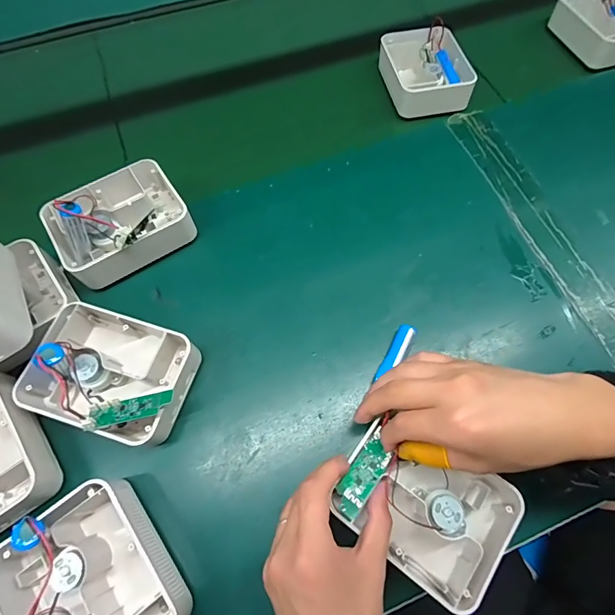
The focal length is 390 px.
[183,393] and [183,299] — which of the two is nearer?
[183,393]

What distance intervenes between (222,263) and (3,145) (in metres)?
0.356

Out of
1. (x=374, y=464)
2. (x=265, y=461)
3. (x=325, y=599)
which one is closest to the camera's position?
(x=325, y=599)

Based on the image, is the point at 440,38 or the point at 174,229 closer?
the point at 174,229

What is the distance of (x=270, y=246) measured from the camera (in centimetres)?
43.6

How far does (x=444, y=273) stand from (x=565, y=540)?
0.371 metres

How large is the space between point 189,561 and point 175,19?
2.706 feet

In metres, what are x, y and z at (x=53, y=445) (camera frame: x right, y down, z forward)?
(-0.227, 0.124, 0.359)

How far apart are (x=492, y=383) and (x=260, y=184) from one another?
1.110ft

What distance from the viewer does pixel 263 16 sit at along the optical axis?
741 mm

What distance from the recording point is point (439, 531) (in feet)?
0.949

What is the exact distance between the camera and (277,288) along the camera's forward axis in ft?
1.368

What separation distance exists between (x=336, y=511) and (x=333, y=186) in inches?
13.48

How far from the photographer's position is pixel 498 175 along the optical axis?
0.458m

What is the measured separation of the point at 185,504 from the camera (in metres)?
0.339

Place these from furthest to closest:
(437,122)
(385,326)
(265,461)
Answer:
1. (437,122)
2. (385,326)
3. (265,461)

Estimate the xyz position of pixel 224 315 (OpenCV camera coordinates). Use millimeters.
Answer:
(-85, 8, 404)

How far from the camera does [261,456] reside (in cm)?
35.3

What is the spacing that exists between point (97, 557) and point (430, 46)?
68.6cm

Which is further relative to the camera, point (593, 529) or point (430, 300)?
point (593, 529)

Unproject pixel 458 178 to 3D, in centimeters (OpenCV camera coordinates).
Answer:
(18.1, -15.4, 46.1)

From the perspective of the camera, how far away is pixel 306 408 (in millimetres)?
366

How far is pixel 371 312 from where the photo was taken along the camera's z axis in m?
0.402
